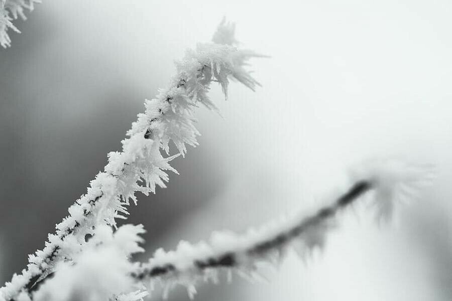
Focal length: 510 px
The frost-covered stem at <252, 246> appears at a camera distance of 12 cm.
